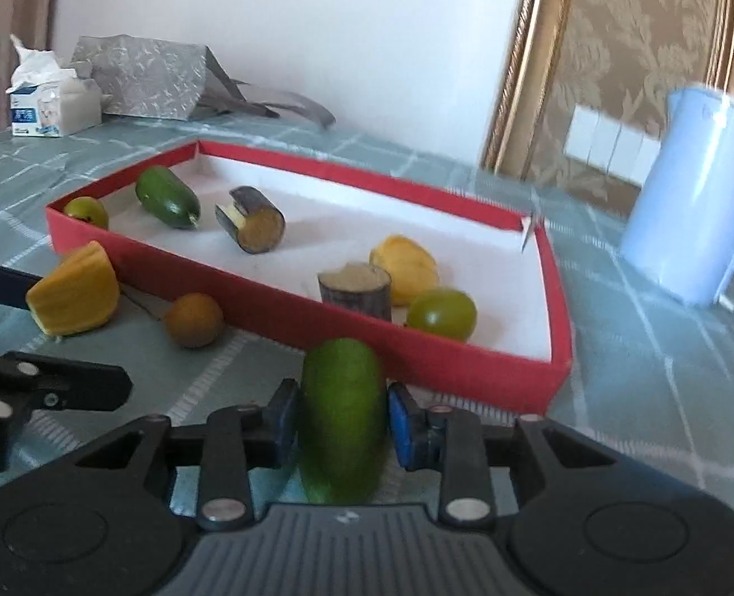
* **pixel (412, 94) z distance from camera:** 28.1 inches.
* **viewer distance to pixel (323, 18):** 26.6 inches.
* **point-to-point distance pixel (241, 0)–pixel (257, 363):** 33.4 inches.
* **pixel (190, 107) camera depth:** 19.9 inches.
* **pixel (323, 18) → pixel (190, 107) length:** 14.3 inches.
